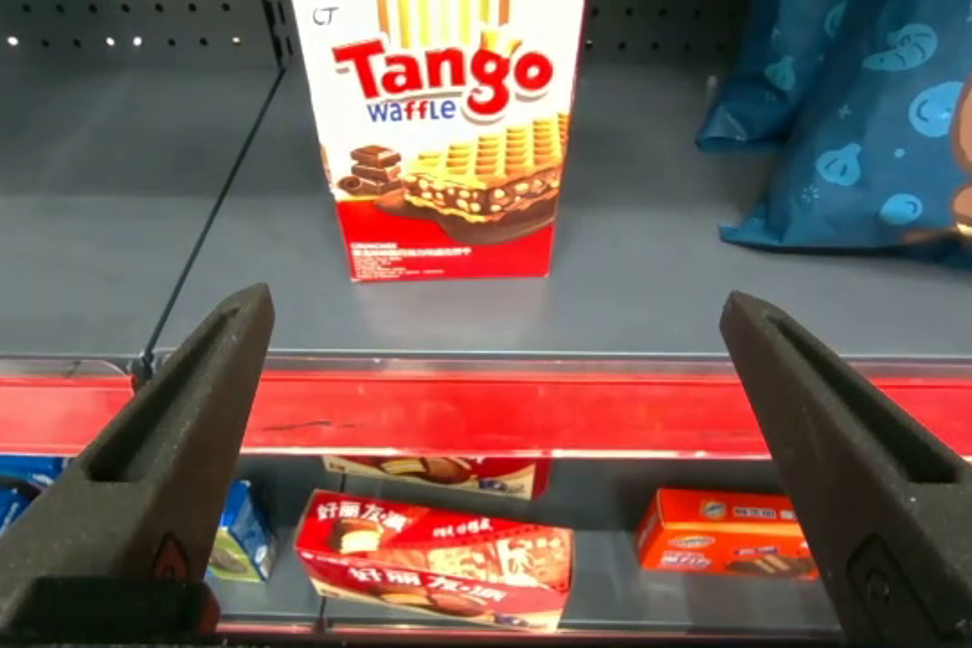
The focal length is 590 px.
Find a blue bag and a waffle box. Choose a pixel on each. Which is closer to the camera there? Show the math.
Blue bag: at (792, 56), depth: about 31.0 cm
Waffle box: at (440, 74), depth: about 20.4 cm
Compare the depths: 20.4 < 31.0
Closer: waffle box
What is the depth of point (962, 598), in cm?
6.3
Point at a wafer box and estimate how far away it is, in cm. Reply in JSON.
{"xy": [708, 531], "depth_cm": 50.8}
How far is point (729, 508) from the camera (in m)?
0.51
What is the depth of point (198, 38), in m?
0.43
